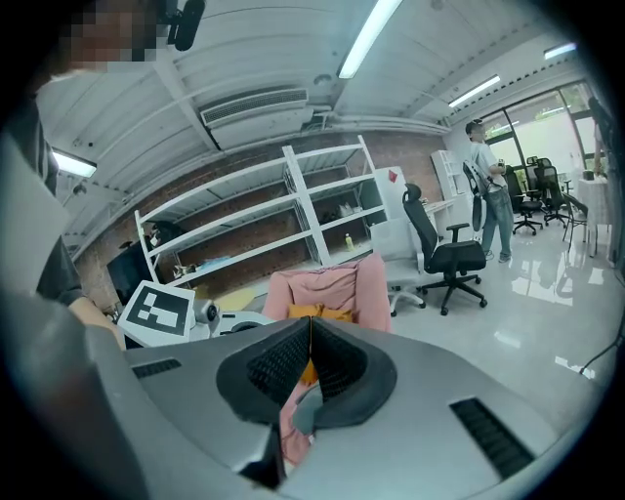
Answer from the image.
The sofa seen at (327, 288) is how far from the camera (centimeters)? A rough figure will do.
69 cm
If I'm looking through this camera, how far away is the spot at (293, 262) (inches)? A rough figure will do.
87 in
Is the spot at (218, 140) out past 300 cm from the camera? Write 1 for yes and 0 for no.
0
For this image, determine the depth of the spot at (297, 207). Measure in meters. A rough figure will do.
2.16 m
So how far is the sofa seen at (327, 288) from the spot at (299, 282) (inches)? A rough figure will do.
7 in
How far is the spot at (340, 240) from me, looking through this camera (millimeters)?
2294 mm
